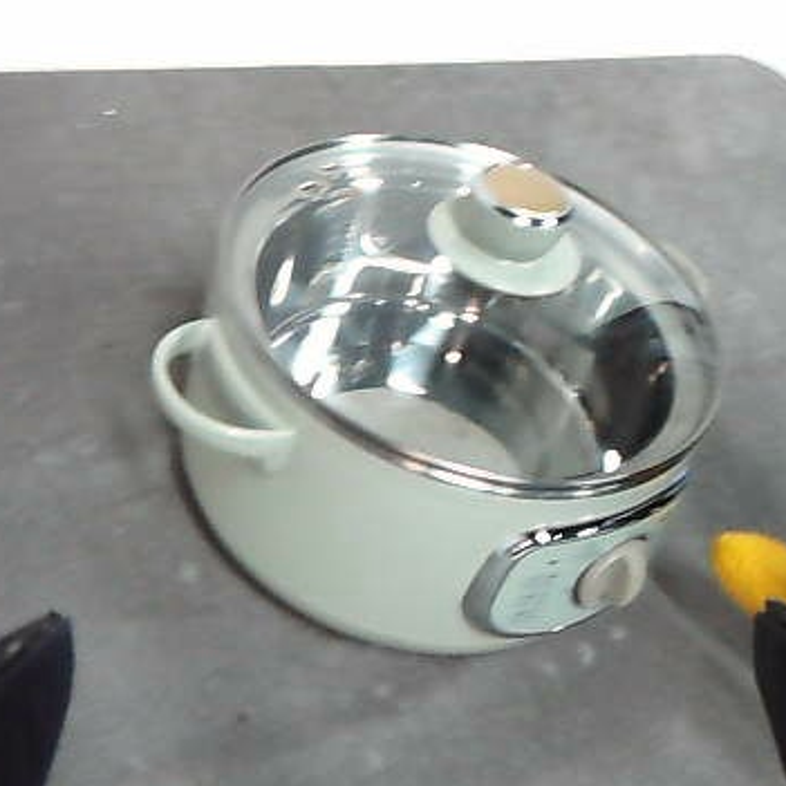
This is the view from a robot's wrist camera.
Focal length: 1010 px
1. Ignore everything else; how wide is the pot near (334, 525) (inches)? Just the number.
8.6
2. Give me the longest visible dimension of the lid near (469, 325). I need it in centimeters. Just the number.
23.1
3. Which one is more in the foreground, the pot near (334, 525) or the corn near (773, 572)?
pot
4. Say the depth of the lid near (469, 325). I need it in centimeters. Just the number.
55.9
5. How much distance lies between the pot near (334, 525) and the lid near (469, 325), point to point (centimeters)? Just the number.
18.5
